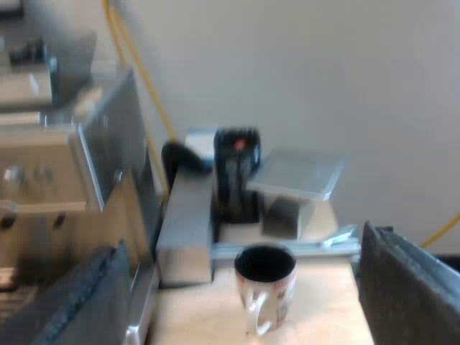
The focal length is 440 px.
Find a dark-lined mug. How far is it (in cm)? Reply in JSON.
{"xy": [264, 284], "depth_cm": 53.9}
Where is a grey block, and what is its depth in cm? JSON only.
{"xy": [188, 230], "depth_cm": 68.3}
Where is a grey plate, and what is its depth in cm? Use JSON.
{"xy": [298, 172], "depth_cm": 74.9}
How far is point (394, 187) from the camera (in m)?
1.28
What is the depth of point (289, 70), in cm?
108.0
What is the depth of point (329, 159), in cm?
78.5
